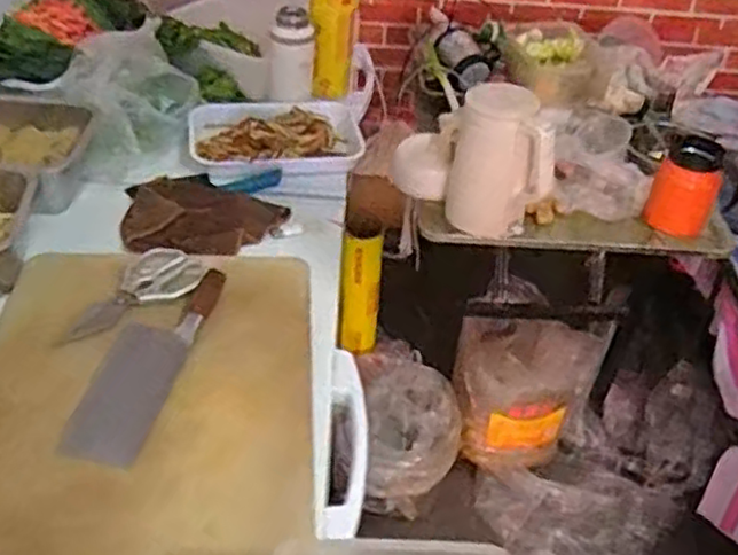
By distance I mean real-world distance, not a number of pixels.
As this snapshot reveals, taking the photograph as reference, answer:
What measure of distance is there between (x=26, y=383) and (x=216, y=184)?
0.494m

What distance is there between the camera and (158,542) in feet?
2.601

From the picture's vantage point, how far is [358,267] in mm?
1675

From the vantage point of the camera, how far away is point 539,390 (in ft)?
5.719

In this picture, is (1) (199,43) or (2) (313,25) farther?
(1) (199,43)

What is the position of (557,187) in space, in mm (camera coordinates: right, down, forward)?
(371, -177, 1552)

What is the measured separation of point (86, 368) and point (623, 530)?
54.28 inches

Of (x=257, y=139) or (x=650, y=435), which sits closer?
(x=257, y=139)

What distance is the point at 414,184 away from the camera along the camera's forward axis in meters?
1.586

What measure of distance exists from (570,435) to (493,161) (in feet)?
2.890

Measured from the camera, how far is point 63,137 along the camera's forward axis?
4.520ft

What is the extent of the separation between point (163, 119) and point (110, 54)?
0.494 ft

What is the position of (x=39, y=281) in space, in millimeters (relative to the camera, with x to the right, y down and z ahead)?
(-462, 6, 1104)

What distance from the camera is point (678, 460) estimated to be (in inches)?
71.25

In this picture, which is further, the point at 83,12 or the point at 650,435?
the point at 650,435

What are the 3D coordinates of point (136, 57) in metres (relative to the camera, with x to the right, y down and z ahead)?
(-0.414, -0.391, 1.405)

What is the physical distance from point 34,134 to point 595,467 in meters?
1.454

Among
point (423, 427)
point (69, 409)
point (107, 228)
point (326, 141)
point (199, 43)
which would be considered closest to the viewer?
point (69, 409)

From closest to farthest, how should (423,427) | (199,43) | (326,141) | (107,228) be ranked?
(107,228) < (326,141) < (199,43) < (423,427)

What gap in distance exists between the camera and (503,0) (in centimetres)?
217.1

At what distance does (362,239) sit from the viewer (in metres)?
1.637

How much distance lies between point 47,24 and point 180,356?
2.671 feet

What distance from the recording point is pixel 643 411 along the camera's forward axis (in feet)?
6.160
